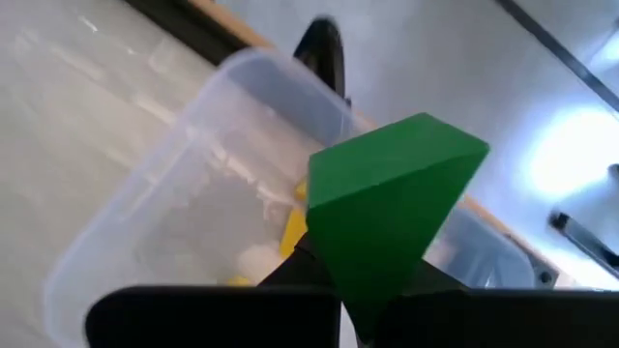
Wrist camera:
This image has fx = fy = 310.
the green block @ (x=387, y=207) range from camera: 6 cm
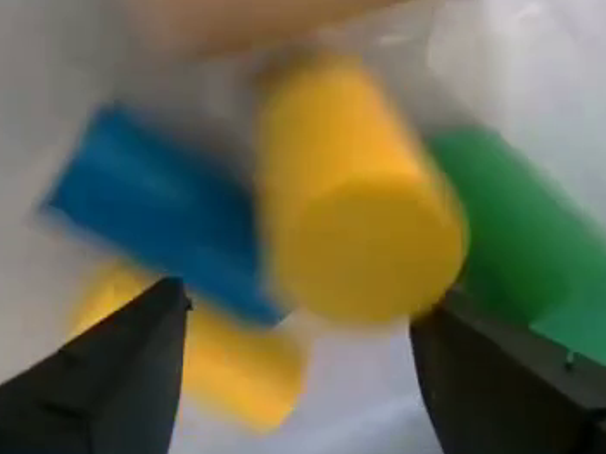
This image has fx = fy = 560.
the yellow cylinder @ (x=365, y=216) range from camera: 8 cm
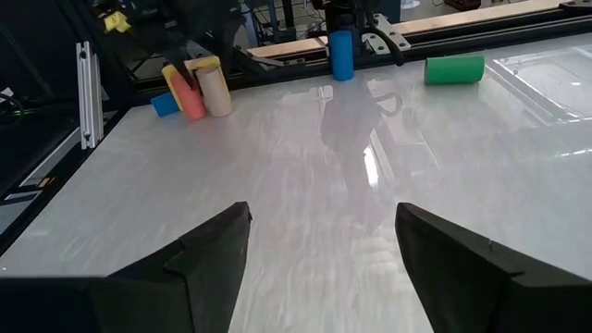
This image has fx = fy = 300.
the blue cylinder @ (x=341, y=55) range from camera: 41 cm
